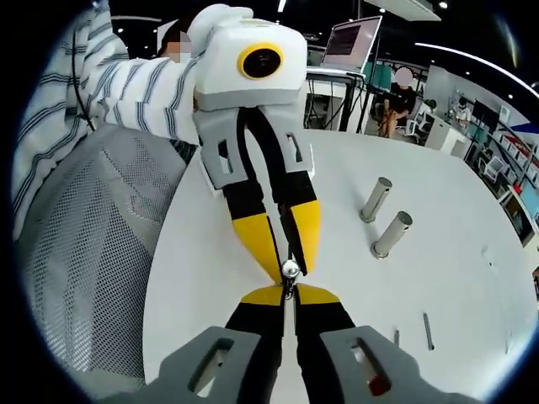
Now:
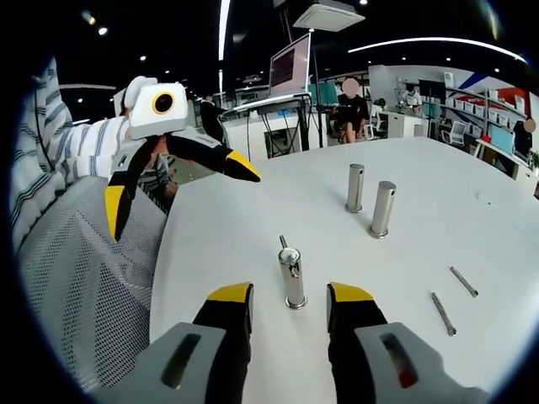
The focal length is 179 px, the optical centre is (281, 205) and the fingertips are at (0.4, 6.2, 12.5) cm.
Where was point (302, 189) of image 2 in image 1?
[326, 178]
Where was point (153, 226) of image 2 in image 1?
[169, 171]
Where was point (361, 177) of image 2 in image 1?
[385, 193]
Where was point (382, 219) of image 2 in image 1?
[388, 244]
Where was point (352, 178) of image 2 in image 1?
[376, 191]
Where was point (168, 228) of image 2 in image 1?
[185, 180]
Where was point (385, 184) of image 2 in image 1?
[403, 216]
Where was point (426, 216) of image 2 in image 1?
[428, 253]
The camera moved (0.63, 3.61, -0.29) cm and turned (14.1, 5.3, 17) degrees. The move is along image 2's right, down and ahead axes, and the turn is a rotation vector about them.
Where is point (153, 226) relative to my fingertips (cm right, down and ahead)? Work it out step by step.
Match in image 1: (169, 171)
Lens distortion: too large to triangulate
Estimated depth ≈ 25.2 cm
Right of the camera ≈ -22.2 cm
Down from the camera ≈ 3.6 cm
From the fingertips = (right, down, depth) - fingertips = (-22.2, 3.6, 25.2) - (0.4, 6.2, 12.5) = (-22.6, -2.6, 12.7) cm
Between the fingers? no
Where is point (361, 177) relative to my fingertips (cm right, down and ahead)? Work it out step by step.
Match in image 1: (385, 193)
Lens distortion: significant, but it mostly cancels in the depth
Without the rotation = (385, 193) rotated by (-14.1, -5.3, -17) degrees = (362, 210)
Parallax in y = 210 - 177 = 33 px
Pixels from centre = 210 - 205 = 5 px
Depth = (focal length · move down - pixels from centre · move ahead) / parallax = (179 · 3.61 - 5 · (-0.29)) / 33 = (646.19 - (-1.45)) / 33 = 647.64 / 33 = 19.6 cm
Right of the camera ≈ 9.6 cm
Down from the camera ≈ -3.4 cm
From the fingertips = (right, down, depth) - fingertips = (9.6, -3.4, 19.6) - (0.4, 6.2, 12.5) = (9.2, -9.6, 7.1) cm
Between the fingers? no
